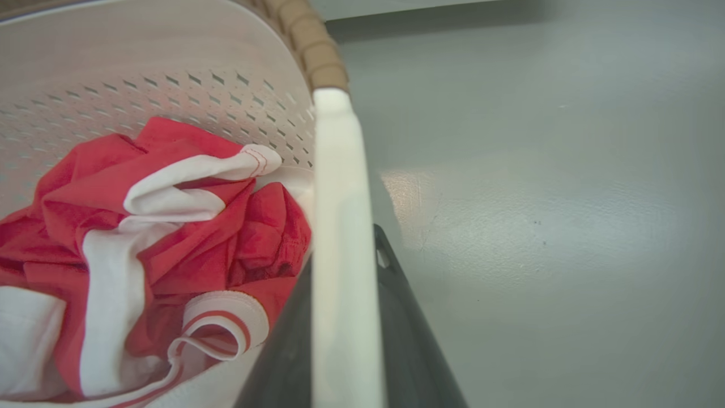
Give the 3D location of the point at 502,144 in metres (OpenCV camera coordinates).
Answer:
(0.099, -0.058, 0.198)

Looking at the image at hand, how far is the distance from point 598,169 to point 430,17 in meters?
0.17

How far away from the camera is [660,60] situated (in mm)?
185

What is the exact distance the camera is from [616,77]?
190mm

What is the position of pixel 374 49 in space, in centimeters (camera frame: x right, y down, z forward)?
(1.0, -14.7, 23.0)

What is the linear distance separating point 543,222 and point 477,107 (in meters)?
0.09

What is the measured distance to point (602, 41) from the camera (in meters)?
0.19

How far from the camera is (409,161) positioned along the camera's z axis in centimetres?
21.2

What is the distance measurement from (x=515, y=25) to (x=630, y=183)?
0.462ft

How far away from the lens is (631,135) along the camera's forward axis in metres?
0.18

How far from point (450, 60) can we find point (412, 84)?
0.109 ft

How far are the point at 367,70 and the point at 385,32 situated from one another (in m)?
0.04

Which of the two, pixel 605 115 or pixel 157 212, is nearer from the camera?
pixel 157 212

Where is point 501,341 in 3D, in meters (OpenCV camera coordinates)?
(0.092, 0.076, 0.184)

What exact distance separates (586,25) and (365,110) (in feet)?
0.57

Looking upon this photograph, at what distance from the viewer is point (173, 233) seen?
0.15 m

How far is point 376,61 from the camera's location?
0.23m

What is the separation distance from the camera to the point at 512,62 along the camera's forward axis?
0.20m

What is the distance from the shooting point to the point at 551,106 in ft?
0.64

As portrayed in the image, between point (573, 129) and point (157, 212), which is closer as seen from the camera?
point (157, 212)
